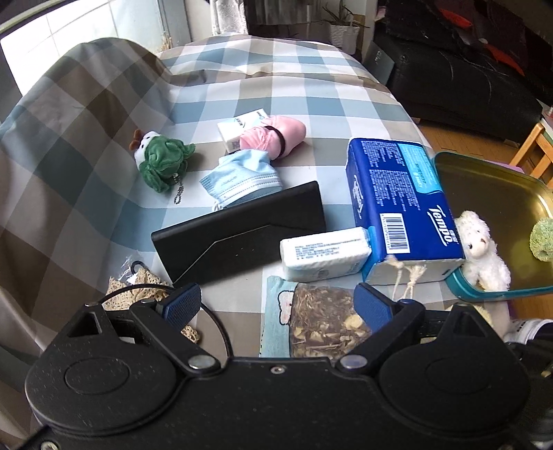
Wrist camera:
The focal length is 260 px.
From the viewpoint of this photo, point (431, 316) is 84mm away.
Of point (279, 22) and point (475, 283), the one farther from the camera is point (279, 22).
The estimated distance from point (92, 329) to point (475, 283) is 312mm.
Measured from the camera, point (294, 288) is 204mm away.
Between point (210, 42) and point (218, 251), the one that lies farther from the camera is point (210, 42).
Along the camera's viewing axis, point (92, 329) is 74mm out.
